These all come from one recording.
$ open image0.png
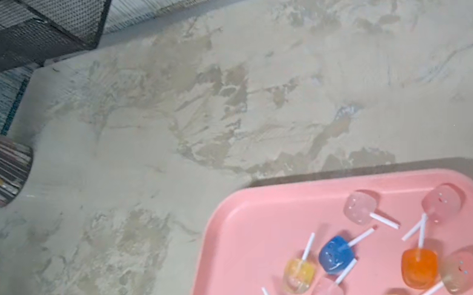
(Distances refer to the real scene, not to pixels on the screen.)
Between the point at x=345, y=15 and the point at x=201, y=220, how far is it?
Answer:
20.9 cm
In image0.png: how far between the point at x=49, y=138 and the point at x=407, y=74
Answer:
50.0 cm
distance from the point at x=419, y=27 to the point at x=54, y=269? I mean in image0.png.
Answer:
43.2 cm
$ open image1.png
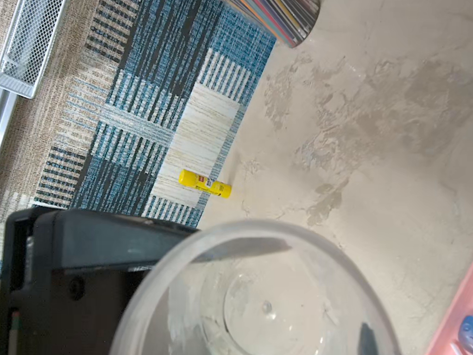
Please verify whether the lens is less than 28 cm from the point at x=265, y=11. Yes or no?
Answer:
no
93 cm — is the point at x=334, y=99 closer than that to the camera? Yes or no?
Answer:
yes
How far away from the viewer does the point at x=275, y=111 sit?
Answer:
53.0 cm
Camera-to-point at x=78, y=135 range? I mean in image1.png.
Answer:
62.9 cm
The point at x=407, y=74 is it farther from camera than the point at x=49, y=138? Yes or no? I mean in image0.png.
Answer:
no
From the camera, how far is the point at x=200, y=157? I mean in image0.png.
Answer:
41.1 cm
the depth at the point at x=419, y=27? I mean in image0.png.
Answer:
30.2 cm
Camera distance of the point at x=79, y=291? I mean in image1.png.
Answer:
12.0 cm
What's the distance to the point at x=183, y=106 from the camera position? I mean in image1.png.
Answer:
67.2 cm
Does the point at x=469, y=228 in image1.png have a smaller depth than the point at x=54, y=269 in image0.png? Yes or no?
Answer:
yes
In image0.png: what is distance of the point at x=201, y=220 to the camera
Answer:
37.4 cm
